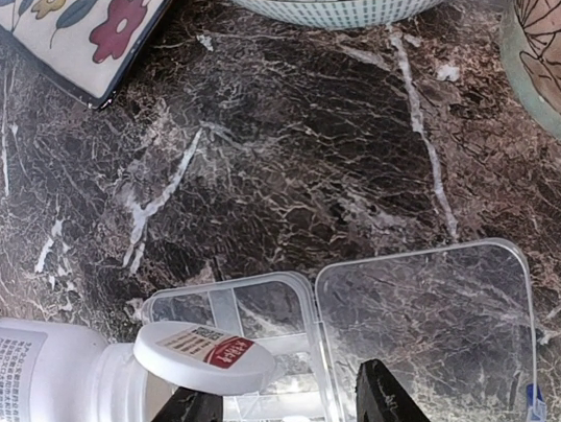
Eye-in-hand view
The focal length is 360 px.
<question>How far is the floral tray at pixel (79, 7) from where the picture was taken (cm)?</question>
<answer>The floral tray at pixel (79, 7) sits about 15.1cm away.</answer>
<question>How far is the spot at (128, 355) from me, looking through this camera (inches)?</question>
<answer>Somewhere near 3.4in.</answer>
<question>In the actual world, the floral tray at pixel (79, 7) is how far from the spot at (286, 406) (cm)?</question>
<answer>It comes to 22.0cm.</answer>
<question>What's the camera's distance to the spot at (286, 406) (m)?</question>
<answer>It's 0.130m away.</answer>
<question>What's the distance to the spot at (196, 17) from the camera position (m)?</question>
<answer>The depth is 0.143m.</answer>
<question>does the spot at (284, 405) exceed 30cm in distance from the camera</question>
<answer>no</answer>
